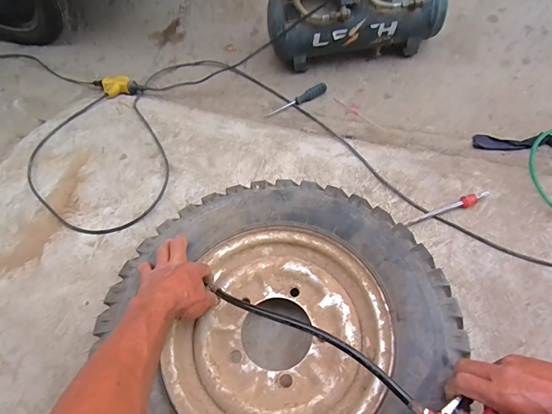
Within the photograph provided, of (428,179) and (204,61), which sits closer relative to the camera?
(428,179)

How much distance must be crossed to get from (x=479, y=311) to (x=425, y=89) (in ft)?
1.985

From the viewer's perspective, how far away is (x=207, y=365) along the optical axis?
1.693ft

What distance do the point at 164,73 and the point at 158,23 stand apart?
228mm

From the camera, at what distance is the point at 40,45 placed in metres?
1.219

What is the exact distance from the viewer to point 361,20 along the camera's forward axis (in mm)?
899

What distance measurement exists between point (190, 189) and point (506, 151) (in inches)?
29.35

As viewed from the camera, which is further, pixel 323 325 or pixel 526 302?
pixel 526 302

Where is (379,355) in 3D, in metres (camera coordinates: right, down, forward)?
(0.145, 0.207, 0.501)

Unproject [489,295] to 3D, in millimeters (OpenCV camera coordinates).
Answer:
(377, 155, 634)

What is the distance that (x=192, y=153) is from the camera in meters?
0.876

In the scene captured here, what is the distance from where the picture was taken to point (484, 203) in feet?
2.458

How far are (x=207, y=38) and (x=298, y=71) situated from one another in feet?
1.146

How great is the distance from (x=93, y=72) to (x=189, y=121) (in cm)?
45.2

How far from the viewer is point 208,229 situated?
609 mm

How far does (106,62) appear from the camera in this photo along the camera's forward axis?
1157 mm

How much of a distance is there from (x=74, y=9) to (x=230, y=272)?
1249 millimetres

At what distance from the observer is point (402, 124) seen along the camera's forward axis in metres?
0.935

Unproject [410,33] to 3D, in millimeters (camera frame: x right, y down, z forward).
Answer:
(352, -454, 940)

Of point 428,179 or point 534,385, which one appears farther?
point 428,179

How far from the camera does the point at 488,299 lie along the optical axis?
0.631 meters

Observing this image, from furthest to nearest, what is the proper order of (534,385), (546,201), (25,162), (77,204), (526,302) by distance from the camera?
1. (25,162)
2. (77,204)
3. (546,201)
4. (526,302)
5. (534,385)

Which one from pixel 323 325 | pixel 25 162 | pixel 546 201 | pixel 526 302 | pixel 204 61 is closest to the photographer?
pixel 323 325
